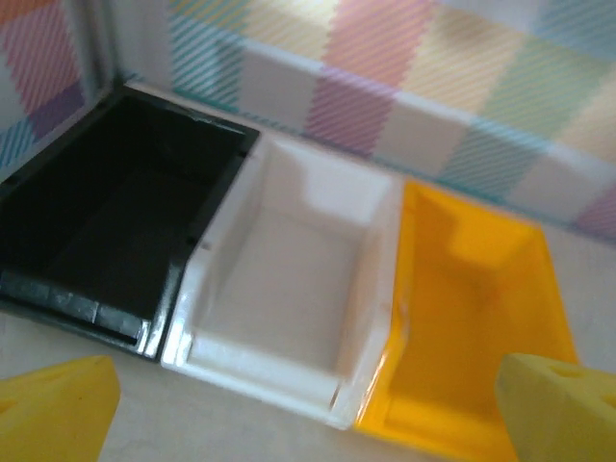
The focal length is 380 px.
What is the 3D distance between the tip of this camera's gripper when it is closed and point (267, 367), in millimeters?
138

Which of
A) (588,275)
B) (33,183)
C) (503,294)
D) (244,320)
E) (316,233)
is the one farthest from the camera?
(588,275)

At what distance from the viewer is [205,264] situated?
214mm

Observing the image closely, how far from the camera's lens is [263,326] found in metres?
0.283

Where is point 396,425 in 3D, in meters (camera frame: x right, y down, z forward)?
(0.055, 0.114, 0.221)

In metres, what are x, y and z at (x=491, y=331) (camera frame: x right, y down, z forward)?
(0.154, 0.081, 0.305)

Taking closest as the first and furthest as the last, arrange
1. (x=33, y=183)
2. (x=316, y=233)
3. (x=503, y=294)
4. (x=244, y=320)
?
(x=33, y=183), (x=244, y=320), (x=503, y=294), (x=316, y=233)

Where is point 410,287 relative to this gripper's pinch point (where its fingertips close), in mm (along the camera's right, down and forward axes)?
(66, -1, 142)

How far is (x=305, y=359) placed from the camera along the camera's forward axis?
27.4 cm

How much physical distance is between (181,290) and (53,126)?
13.01 inches

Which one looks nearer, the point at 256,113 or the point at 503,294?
the point at 503,294

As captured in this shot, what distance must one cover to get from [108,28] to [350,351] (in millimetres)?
428

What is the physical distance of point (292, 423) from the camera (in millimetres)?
245

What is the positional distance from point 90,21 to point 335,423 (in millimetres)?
459

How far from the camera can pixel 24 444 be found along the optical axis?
65 millimetres

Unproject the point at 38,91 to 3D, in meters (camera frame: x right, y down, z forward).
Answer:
(-0.273, -0.145, 0.386)

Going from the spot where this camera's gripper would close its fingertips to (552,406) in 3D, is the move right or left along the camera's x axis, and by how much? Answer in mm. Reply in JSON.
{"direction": "right", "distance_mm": 48}

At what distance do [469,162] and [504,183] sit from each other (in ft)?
0.174

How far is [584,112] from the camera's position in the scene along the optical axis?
373mm

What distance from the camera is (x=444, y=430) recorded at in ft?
0.732

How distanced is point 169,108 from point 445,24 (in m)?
0.262

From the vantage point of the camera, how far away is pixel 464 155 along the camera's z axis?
43.7 cm

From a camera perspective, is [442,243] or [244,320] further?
[442,243]

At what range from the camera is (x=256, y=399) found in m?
0.250

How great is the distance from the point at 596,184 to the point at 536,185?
6.0 centimetres

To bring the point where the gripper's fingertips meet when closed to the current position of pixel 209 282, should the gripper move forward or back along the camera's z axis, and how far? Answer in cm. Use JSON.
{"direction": "forward", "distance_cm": 14.0}

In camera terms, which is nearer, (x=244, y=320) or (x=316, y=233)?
(x=244, y=320)
